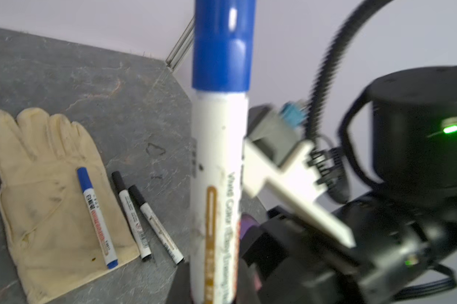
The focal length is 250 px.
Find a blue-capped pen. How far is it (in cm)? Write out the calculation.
Pixel: (97, 217)
Opposite edges: (80, 167), (114, 268)
Size in the image = √((114 − 80)² + (268 − 167)²) = 107 px
Real size ≈ 13.8 cm
Depth = focal length × real size ÷ size in the image = 250 × 13.8 ÷ 107 = 32.2 cm
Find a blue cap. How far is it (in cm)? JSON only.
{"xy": [224, 3], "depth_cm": 4.8}
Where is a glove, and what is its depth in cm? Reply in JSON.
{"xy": [47, 194], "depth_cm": 31.3}
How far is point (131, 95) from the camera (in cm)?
56.3
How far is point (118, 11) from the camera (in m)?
0.586
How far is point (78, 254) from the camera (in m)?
0.298
